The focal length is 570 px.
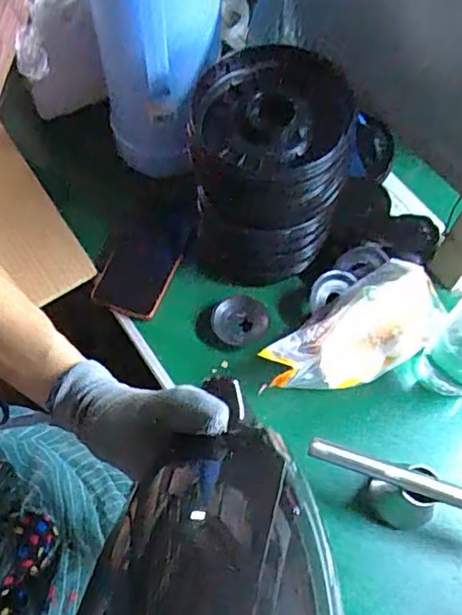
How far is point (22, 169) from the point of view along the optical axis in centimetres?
68.1

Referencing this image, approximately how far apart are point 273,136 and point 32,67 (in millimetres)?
279

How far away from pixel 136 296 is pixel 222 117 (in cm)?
26.3

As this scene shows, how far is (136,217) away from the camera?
68.7 centimetres

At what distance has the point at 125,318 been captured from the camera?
627 mm

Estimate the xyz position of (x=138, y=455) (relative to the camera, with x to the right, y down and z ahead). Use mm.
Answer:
(-62, 99, 360)

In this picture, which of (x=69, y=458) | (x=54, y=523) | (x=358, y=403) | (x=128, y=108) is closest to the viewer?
(x=54, y=523)

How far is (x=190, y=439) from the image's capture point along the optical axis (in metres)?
0.336

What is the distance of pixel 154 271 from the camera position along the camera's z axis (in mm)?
703

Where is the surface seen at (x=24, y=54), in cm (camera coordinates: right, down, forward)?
(-21.6, -25.3, 62.7)

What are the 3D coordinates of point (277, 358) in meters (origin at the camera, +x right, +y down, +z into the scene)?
(0.043, 0.052, 0.547)

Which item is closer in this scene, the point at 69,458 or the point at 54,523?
the point at 54,523

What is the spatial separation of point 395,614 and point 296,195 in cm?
38.9

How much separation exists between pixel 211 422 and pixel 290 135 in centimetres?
32.3

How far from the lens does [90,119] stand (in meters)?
0.688

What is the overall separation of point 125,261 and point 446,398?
40.1 centimetres

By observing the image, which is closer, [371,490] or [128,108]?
[371,490]

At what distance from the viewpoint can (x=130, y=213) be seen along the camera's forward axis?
2.259ft

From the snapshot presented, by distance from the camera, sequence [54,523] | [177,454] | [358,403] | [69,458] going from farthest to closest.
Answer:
[358,403]
[69,458]
[54,523]
[177,454]

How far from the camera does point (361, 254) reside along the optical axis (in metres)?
0.641

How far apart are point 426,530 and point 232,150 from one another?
39.0 cm

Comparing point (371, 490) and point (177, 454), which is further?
point (371, 490)

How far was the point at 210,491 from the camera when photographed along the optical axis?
0.343 meters
